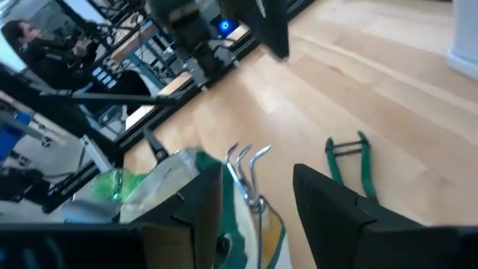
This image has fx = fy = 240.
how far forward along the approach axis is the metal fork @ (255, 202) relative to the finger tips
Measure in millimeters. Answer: about 96 millimeters
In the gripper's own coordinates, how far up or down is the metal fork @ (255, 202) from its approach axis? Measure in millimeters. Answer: 87 millimeters down
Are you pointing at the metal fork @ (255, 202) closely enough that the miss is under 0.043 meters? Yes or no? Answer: no
